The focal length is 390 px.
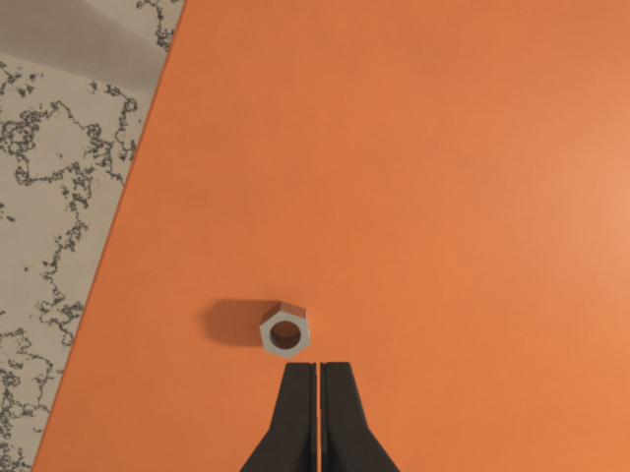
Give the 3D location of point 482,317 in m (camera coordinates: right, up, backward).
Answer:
(0.074, -0.036, -0.173)

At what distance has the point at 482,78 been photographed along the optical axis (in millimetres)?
150

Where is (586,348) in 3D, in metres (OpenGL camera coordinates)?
(0.123, -0.051, -0.179)

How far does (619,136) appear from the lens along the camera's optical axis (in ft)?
0.513

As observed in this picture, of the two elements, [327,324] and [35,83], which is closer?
[327,324]

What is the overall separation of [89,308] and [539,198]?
193mm

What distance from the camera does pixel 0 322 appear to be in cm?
96.3

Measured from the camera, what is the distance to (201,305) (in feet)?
0.551

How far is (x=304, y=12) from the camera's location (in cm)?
14.2

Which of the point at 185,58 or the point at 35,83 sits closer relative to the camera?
the point at 185,58

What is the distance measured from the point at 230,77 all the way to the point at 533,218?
0.437ft

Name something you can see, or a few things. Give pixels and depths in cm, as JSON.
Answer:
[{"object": "nut", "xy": [281, 342], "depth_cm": 16.8}]

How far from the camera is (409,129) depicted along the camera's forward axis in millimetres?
153

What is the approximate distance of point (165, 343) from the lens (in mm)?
172

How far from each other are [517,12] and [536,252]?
9.4 centimetres

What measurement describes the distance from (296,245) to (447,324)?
7.5cm

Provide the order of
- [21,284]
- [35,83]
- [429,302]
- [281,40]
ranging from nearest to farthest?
[281,40]
[429,302]
[35,83]
[21,284]

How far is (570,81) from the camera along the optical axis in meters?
0.151
